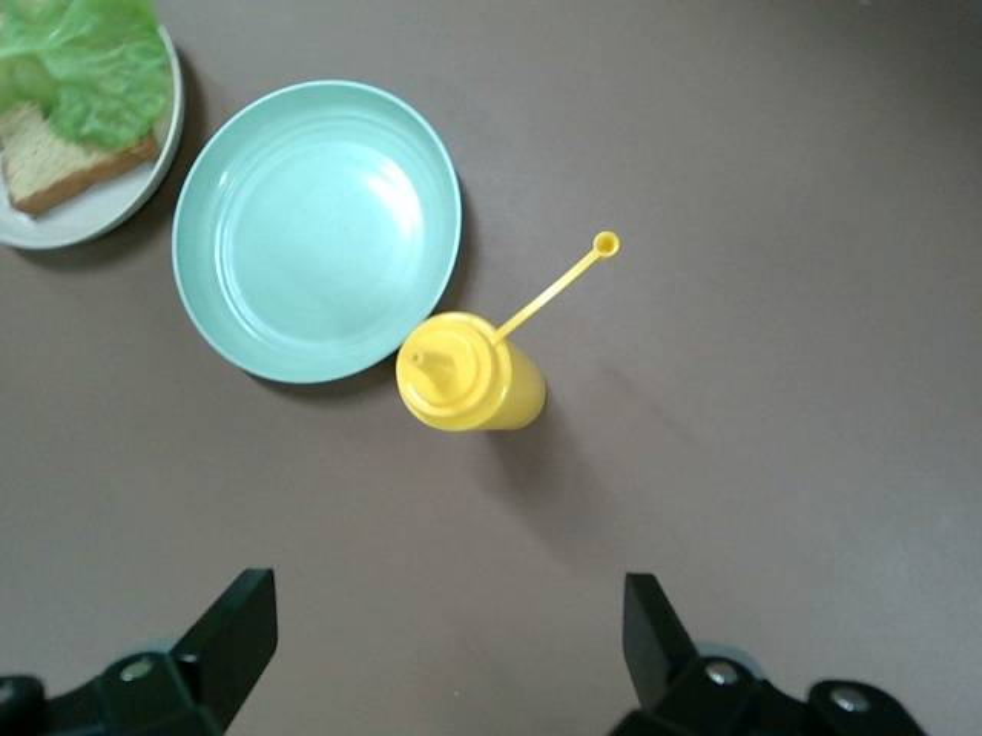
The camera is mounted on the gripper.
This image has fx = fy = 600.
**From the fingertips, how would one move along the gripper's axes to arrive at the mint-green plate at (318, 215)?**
left 0.106m, up 0.136m, forward 0.256m

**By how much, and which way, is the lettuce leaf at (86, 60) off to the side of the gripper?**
left 0.263m

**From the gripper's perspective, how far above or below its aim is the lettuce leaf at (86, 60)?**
up 0.241m

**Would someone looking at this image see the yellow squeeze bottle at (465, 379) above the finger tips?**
yes

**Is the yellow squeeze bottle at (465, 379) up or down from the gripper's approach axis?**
up

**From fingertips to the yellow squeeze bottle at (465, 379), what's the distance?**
0.081m

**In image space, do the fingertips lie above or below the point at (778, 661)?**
above

